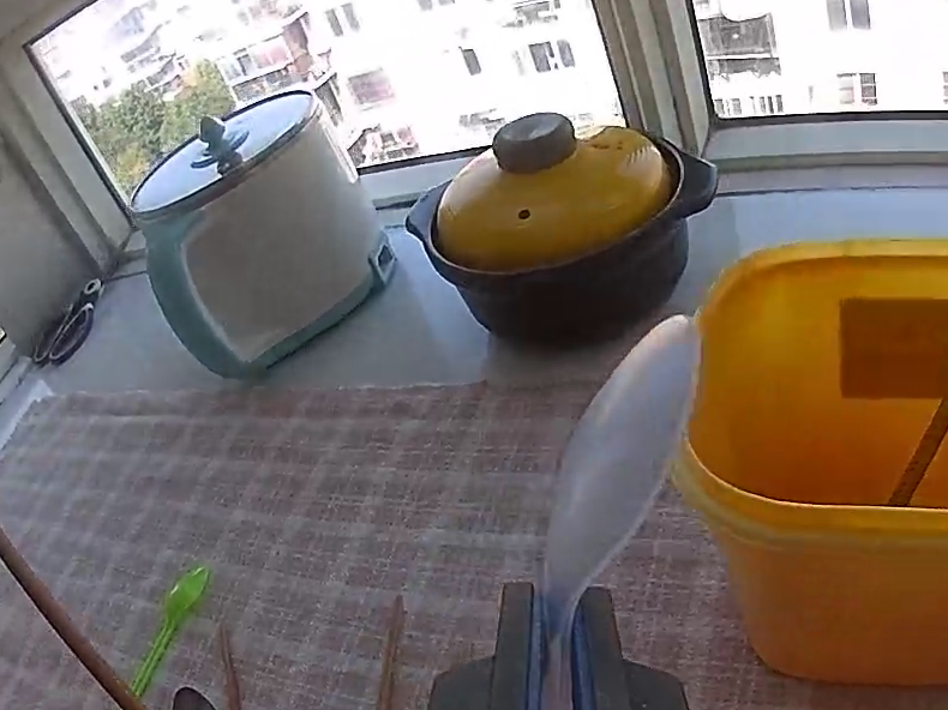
[INFO] the yellow lid distance to camera (metres): 0.400
[INFO] the yellow lid actual length (metres): 0.142
